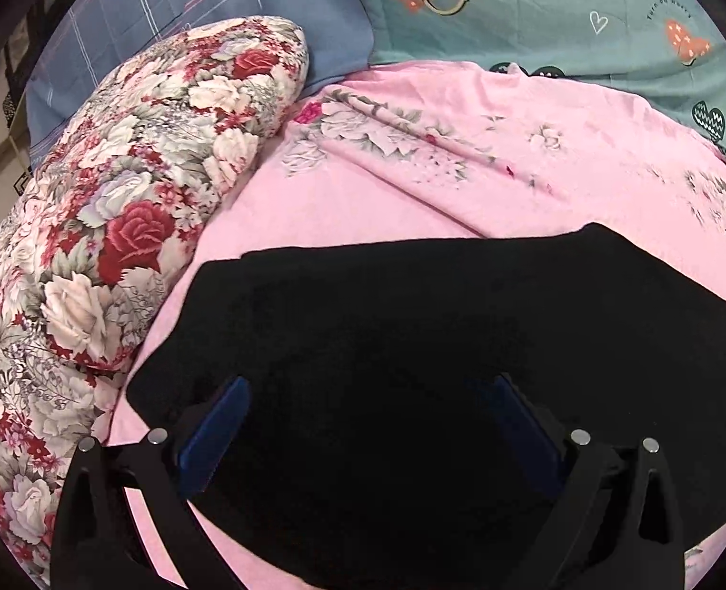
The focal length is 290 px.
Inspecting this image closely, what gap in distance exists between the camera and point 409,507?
106mm

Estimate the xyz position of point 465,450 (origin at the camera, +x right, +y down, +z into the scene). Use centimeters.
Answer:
(4.8, 7.3, 11.8)

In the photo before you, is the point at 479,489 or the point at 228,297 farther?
the point at 228,297

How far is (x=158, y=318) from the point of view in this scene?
0.700 ft

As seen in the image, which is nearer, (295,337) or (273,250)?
(295,337)

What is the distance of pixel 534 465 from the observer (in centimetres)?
6.8

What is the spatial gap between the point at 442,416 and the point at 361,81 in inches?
18.31

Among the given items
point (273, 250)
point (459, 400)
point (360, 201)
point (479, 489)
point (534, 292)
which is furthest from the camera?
point (360, 201)

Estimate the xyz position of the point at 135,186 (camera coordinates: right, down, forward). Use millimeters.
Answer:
(-198, -93, 184)

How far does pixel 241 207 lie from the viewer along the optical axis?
0.28 meters

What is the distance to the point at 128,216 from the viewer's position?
179mm

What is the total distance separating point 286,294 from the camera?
0.562 feet

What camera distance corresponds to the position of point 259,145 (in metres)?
0.32

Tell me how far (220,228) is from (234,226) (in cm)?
1.6

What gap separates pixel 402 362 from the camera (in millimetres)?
151

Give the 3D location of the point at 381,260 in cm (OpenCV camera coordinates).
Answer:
(1.1, -2.2, 18.5)

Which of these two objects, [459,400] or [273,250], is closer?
[459,400]

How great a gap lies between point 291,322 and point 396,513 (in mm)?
115

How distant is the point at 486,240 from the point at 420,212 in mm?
67

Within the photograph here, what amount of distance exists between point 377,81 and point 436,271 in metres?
0.36

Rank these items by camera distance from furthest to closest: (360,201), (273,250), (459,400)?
1. (360,201)
2. (273,250)
3. (459,400)

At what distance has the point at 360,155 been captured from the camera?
28.7 cm

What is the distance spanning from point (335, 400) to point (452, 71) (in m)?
0.44
